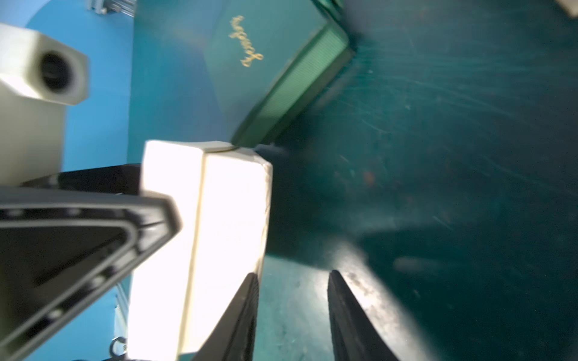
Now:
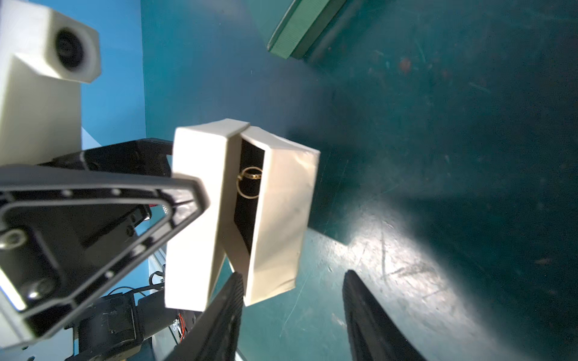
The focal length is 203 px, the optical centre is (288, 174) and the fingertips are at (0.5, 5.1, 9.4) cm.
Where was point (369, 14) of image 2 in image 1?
[333, 118]
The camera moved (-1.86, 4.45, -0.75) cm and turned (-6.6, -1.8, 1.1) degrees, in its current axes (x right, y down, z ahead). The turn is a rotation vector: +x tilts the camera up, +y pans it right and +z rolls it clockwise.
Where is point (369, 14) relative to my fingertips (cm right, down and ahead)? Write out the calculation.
Same point in image 1: (333, 118)
Lens distortion: small, but non-square pixels can throw off triangulation
Depth by eye ≈ 12.2 cm
Right of the camera ≈ 4.9 cm
Down from the camera ≈ -8.9 cm
From the fingertips = (right, down, depth) - fingertips = (4.9, -8.9, 12.2) - (0.5, 5.1, 9.4) = (4.4, -14.0, 2.8) cm
Between the fingers? no
